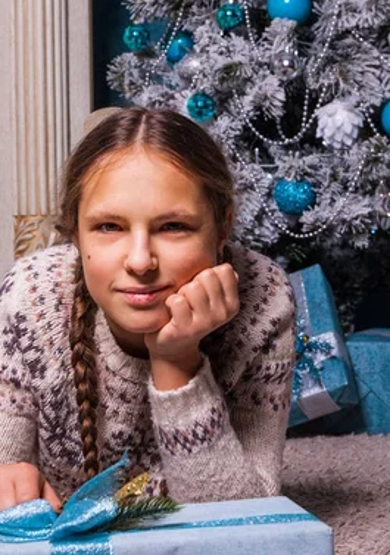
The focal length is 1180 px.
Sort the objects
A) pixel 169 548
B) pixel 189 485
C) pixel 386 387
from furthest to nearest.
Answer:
pixel 386 387 → pixel 189 485 → pixel 169 548

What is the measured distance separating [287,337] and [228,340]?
78 mm

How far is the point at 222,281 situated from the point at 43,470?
34 centimetres

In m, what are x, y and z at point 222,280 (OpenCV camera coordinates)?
(0.03, 0.00, 1.08)

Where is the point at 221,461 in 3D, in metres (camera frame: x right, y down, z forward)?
(0.03, 0.17, 1.13)

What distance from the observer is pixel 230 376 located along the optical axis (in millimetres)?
1228

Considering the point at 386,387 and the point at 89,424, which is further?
the point at 386,387

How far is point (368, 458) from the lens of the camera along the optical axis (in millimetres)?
1908

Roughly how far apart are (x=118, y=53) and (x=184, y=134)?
1.77 m

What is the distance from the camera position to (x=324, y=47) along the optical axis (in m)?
2.21

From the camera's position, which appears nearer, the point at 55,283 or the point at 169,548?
the point at 169,548

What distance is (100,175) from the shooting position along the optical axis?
110cm

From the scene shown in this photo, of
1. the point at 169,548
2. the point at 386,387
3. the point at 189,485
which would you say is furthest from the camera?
the point at 386,387

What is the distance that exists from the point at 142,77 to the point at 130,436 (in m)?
1.39

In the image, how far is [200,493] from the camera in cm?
113

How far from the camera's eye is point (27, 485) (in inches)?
41.8

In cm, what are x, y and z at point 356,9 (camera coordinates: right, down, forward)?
(30, -50, 220)

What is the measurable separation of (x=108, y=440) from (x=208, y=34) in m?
1.23

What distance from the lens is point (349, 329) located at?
2364mm

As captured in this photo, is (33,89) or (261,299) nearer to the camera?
(261,299)

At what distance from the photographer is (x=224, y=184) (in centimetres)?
115

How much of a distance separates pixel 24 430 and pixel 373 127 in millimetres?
1218

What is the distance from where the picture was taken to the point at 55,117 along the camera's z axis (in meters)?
2.53
